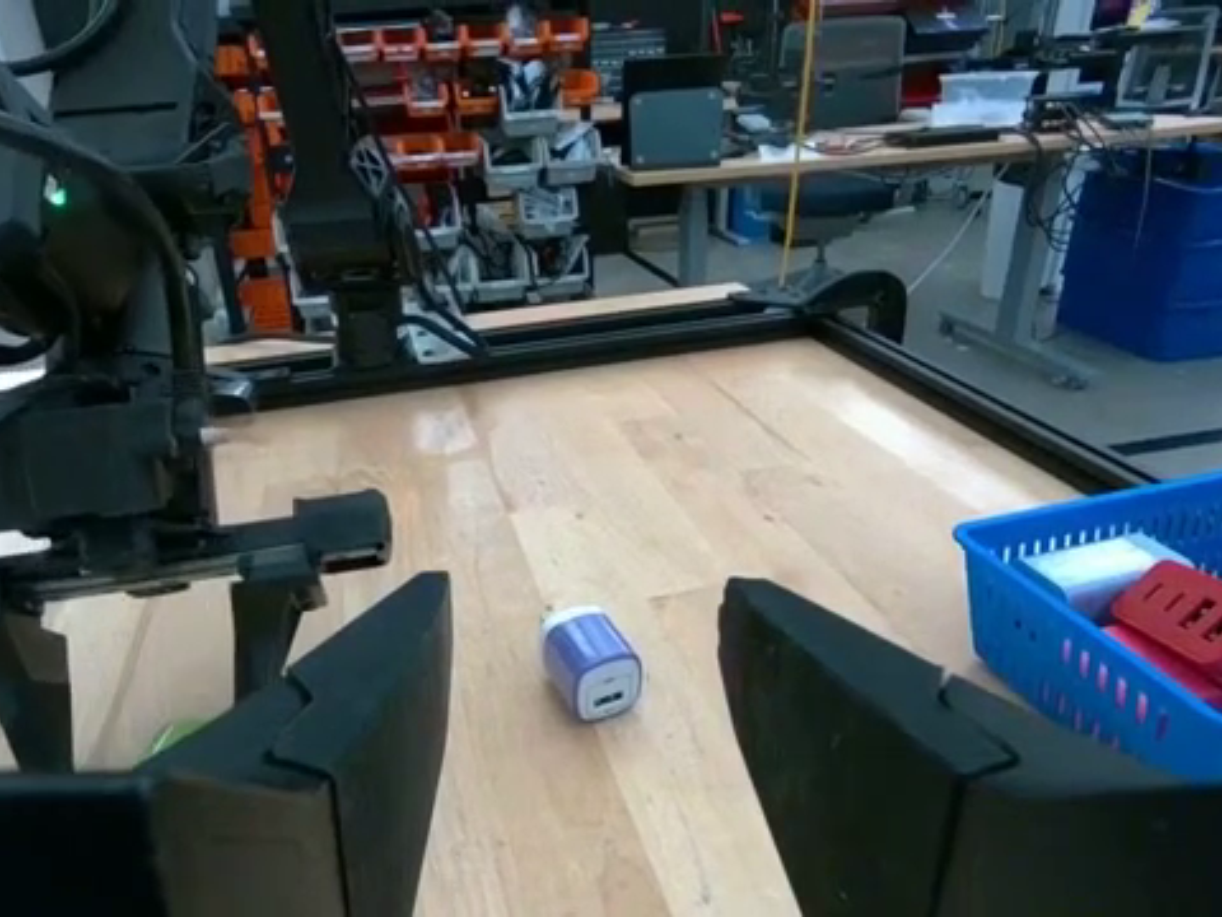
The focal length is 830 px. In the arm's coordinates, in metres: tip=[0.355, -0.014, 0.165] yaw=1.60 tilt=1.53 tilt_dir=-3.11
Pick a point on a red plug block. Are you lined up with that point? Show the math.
Red plug block: at (1220, 625)
Spot straight below the gripper: below the image
Error right in the image ≈ 0.206 m
Error up in the image ≈ 0.123 m
Image right, in the arm's axes = (cos(yaw), sin(yaw)) = (cos(1.60), sin(1.60)) = (-0.029, 1.000)
Image up, in the arm's axes = (-sin(yaw), cos(yaw)) = (-1.000, -0.029)
Move = error right × image right + error up × image up = 0.206 × (-0.029, 1.000) + 0.123 × (-1.000, -0.029) = (-0.129, 0.202) m
New position = tip + move = (0.355, -0.014) + (-0.129, 0.202) = (0.226, 0.188) m
Length of the move = √((-0.129)² + 0.202²) = 0.240 m
Lined up (within 0.02 m)? 0.240 ≥ 0.02, so no
